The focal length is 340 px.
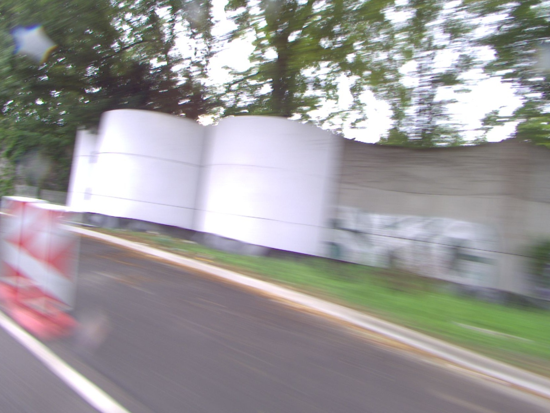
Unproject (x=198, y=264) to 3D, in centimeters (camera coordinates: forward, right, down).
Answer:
(763, -171, 125)

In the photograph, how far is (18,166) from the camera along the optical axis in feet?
62.1

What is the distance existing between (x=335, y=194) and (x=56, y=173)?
1688 cm

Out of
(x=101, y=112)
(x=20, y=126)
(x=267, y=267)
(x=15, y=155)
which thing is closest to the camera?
(x=267, y=267)

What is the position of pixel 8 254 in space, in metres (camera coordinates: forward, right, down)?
(6.67, -5.16, 0.90)

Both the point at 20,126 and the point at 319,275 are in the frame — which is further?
the point at 20,126

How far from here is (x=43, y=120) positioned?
74.9ft

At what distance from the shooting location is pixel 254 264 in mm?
8206

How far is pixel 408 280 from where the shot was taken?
6817 mm

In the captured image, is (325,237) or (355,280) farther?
(325,237)

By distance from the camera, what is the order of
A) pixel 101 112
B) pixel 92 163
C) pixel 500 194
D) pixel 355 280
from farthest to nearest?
pixel 92 163, pixel 101 112, pixel 500 194, pixel 355 280

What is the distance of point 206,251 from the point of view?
9.04 m

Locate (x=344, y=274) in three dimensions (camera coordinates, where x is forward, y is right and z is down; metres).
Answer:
(7.68, 1.60, 1.50)

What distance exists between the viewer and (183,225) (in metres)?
12.2

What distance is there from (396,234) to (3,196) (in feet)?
66.6

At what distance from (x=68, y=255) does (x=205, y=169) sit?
609cm

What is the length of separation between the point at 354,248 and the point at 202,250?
5.22m

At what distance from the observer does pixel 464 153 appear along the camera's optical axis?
410 inches

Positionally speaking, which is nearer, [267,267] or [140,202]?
[267,267]

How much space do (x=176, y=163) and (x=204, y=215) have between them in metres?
2.09

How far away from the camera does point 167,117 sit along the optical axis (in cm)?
1201

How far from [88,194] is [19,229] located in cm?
1083

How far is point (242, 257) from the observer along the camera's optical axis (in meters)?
8.92
